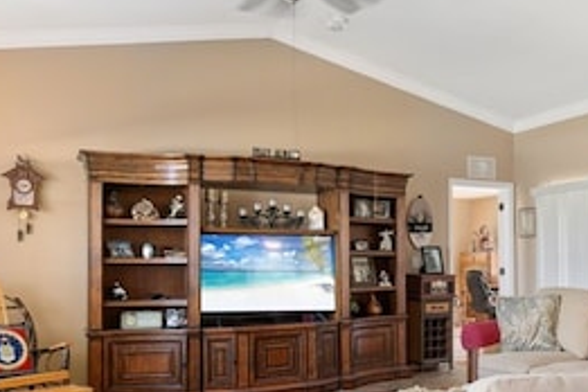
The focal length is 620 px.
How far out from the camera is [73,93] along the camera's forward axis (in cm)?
592

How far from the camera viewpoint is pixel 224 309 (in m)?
5.61

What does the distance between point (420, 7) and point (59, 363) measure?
14.1ft

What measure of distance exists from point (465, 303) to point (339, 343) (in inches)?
208

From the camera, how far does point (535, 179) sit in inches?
275

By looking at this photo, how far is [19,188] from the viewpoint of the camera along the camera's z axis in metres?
5.68

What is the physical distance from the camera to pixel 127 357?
17.5 feet

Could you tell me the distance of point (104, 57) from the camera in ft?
19.7

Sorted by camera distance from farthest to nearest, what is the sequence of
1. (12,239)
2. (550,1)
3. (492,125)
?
(492,125)
(12,239)
(550,1)

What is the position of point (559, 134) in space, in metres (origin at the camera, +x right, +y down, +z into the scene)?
(3.00, -0.70, 6.67)

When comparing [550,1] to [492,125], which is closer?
[550,1]

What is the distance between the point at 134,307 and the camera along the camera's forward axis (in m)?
5.64

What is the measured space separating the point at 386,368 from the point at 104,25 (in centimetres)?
404

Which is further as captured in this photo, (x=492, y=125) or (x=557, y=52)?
(x=492, y=125)

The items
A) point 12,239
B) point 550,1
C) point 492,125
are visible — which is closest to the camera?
point 550,1

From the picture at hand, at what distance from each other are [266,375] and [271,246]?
1.17 meters

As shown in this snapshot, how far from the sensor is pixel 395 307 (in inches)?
247

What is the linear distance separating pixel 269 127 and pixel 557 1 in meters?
2.92

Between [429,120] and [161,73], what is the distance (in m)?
2.84

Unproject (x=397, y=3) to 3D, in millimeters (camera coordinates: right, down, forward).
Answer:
(902, -1585, 5304)

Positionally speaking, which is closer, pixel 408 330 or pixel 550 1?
pixel 550 1

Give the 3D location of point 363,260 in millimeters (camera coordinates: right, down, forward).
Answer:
(758, 685, 6429)

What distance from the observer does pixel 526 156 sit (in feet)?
23.5
